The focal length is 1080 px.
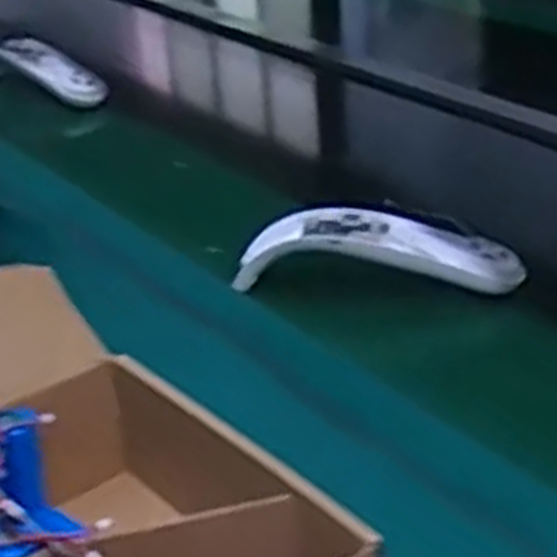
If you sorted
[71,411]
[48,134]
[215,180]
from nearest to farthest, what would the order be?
[71,411], [215,180], [48,134]

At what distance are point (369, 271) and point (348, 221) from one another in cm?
4.0

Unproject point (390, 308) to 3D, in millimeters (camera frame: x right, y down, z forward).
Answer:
(81, 21, 770)

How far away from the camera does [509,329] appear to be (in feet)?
2.544

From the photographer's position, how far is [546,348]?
30.68 inches

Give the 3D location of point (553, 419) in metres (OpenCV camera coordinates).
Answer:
(0.206, 0.106, 0.798)

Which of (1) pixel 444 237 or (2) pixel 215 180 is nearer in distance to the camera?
(1) pixel 444 237

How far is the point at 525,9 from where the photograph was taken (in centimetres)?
162.5

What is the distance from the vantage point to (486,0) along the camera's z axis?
5.446 ft

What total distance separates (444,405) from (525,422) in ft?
0.211

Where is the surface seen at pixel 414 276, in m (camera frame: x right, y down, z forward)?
(0.096, -0.001, 0.761)

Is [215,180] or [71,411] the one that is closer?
[71,411]

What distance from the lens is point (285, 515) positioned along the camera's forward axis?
0.448 meters

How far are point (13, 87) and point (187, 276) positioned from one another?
603mm

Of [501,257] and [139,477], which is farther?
[501,257]

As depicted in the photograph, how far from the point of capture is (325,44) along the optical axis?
6.558 ft

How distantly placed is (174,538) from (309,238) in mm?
341

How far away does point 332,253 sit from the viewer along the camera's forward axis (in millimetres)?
739

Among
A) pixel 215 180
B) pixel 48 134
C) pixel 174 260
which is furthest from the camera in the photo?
pixel 48 134

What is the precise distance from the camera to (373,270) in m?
0.760

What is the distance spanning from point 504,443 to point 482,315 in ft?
0.333

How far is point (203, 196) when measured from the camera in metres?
0.949

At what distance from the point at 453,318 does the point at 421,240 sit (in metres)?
0.067
